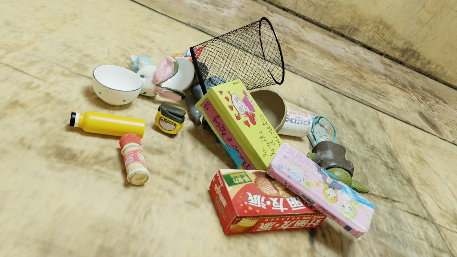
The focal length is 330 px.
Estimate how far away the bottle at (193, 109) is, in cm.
86.4
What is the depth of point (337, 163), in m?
0.819
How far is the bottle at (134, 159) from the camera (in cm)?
63.3
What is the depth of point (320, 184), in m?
0.657
